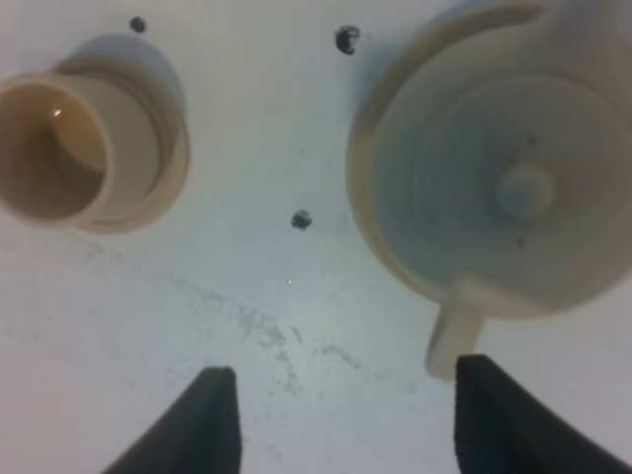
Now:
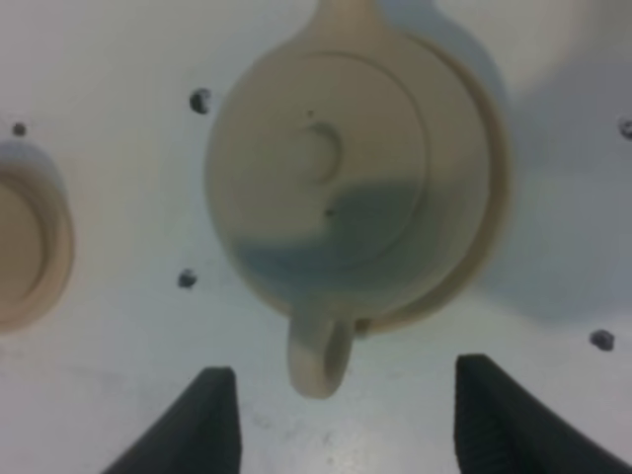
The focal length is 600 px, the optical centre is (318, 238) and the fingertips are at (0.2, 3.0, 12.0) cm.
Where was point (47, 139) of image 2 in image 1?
[168, 42]
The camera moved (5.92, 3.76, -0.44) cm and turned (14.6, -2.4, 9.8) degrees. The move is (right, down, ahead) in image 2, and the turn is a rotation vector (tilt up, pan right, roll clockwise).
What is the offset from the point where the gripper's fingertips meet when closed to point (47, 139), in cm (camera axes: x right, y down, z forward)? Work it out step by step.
Match in image 1: (168, 42)
Lens distortion: small
With the camera's turn undone = (168, 42) rotated by (-14.6, 2.4, -9.8) degrees = (183, 226)
Shift in x = 183 - 47 = 136 px
Pixels from centre = 183 - 318 = -135 px
Depth = (focal length * move right - pixels from centre * move ahead) / shift = (600 * 5.92 - (-135) * (-0.44)) / 136 = (3552 - 59.4) / 136 = 3492.6 / 136 = 25.7 cm
Right of the camera: about -11.4 cm
Down from the camera: about -4.2 cm
From the fingertips = (right, down, depth) - fingertips = (-11.4, -4.2, 25.7) - (0.2, 3.0, 12.0) = (-11.6, -7.2, 13.7) cm
Would the fingertips close on that exact spot? no
